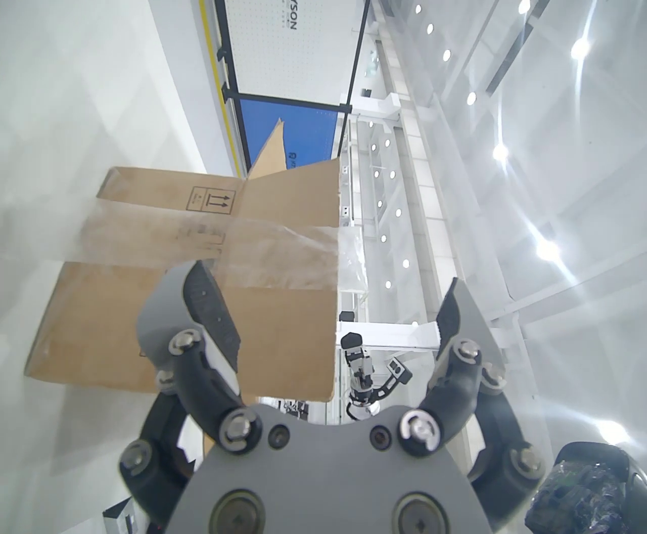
point (339, 16) z distance from camera = 163.6 centimeters
depth to point (263, 286) = 21.7 centimeters
point (80, 117) depth value = 22.3 centimeters
